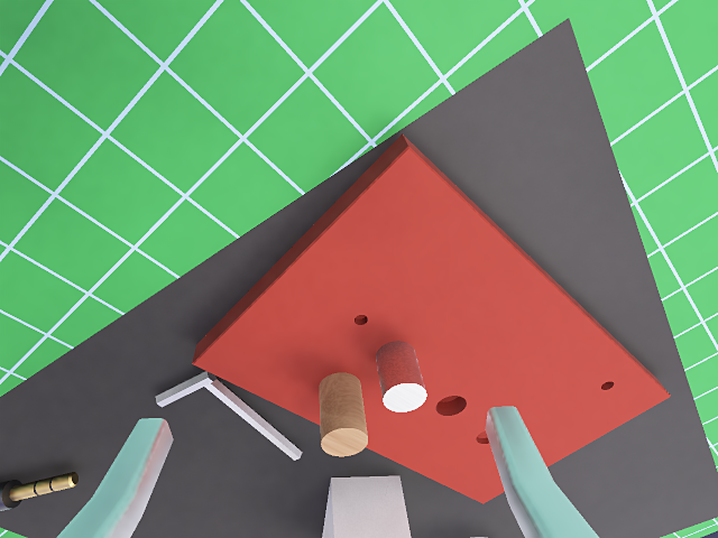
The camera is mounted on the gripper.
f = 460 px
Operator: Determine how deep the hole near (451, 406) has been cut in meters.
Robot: 0.007 m
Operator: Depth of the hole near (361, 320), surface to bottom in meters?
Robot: 0.003 m
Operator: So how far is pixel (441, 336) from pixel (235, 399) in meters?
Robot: 0.088 m
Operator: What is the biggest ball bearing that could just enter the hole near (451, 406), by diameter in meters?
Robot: 0.013 m
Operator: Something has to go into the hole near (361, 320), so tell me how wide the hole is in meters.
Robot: 0.005 m
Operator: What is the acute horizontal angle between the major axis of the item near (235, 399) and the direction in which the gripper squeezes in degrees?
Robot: 63°
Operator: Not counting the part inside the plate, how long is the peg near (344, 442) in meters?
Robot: 0.025 m
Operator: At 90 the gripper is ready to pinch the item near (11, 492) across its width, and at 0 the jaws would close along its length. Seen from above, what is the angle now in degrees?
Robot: 12°
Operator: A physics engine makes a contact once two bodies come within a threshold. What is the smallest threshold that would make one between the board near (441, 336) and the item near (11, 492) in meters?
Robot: 0.096 m
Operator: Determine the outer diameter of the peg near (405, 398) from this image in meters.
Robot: 0.015 m
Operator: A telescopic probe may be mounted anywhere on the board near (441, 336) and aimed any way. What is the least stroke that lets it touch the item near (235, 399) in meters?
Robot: 0.007 m
